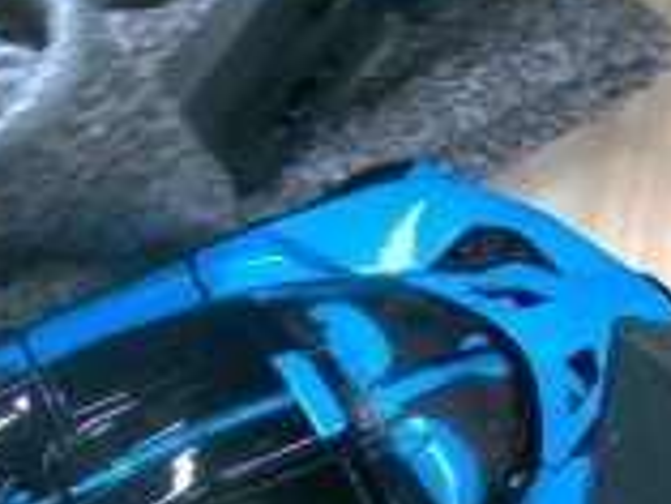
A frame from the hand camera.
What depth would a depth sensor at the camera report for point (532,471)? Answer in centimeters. 10.2
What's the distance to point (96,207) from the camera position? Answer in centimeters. 11.4
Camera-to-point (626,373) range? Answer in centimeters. 9.1
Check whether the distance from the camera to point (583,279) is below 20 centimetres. yes
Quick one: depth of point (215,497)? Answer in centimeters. 8.8
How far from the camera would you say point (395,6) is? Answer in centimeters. 12.8
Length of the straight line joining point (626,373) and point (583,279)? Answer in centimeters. 3.3
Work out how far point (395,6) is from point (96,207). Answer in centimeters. 4.8
